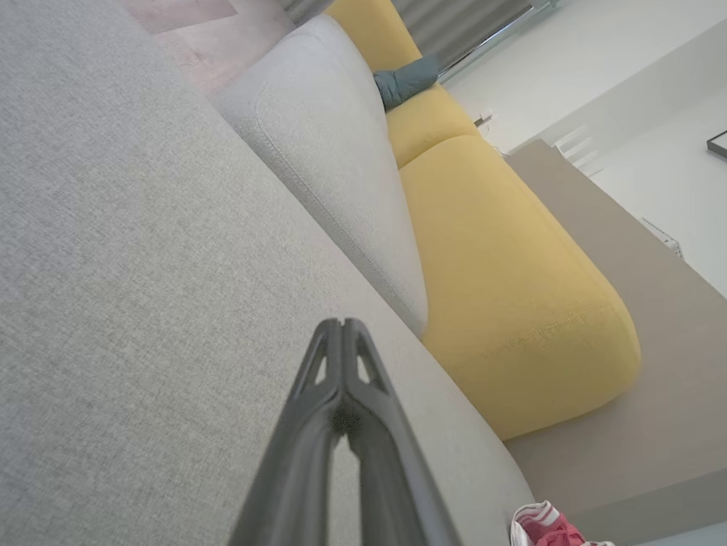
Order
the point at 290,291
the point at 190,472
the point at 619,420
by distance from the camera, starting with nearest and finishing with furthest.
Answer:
the point at 190,472
the point at 290,291
the point at 619,420

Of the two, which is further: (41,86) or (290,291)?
(290,291)

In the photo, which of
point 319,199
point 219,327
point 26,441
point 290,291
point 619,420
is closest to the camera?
point 26,441

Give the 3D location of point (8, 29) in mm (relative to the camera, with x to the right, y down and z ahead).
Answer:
(-200, -139, 213)

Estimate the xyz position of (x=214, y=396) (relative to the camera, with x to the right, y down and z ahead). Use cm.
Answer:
(-7.8, 6.4, 20.3)

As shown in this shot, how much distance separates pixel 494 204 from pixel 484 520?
33.94 inches

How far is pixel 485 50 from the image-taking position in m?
3.236

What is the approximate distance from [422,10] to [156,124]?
3.721m

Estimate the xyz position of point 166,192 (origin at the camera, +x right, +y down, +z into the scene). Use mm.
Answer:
(-126, -51, 251)

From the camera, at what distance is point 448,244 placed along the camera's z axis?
1094mm

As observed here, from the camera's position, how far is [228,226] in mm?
289

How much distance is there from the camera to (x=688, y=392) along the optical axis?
820 mm

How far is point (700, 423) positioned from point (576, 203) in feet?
2.789

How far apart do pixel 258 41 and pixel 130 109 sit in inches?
86.13

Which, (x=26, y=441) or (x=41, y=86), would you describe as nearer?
(x=26, y=441)

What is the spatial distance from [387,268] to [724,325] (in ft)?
2.458

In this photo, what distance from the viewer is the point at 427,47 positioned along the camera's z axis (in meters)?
3.506

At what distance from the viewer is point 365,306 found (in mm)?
440

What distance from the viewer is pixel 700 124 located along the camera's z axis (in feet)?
5.703

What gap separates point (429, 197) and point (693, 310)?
764 mm

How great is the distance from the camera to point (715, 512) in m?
0.799

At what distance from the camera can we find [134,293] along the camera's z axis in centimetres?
19.2

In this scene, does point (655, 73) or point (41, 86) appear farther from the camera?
point (655, 73)
